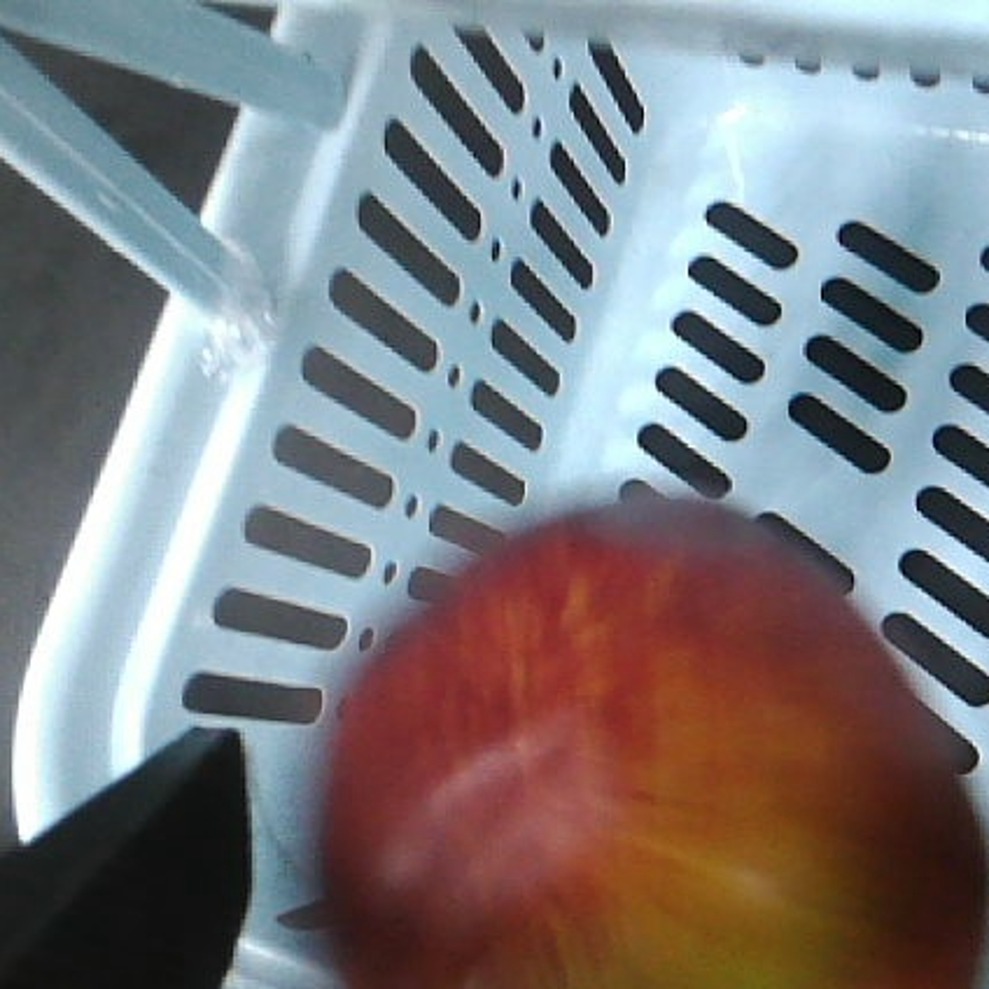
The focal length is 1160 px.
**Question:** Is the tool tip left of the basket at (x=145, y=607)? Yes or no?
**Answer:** no

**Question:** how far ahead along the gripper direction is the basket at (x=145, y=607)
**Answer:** 68 millimetres

